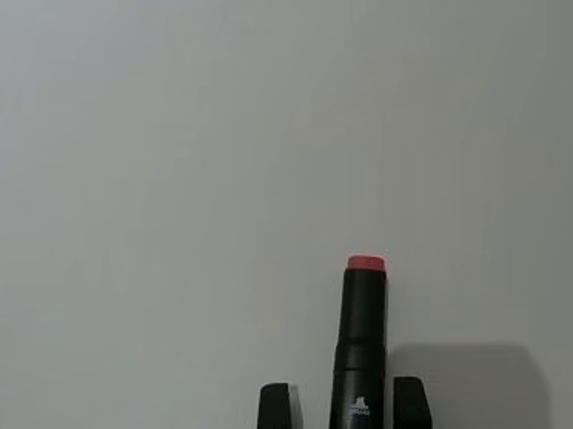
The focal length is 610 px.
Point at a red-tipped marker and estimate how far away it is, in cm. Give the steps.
Pixel: (359, 346)
Edge pixels: (332, 390), (383, 395)
Size in the image = √((383 − 332)² + (395 − 390)²) = 51 px
Real size ≈ 1.4 cm
Depth = focal length × real size ÷ size in the image = 610 × 1.4 ÷ 51 = 16.7 cm
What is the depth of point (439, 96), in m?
0.227
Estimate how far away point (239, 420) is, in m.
0.186
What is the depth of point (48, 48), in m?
0.237
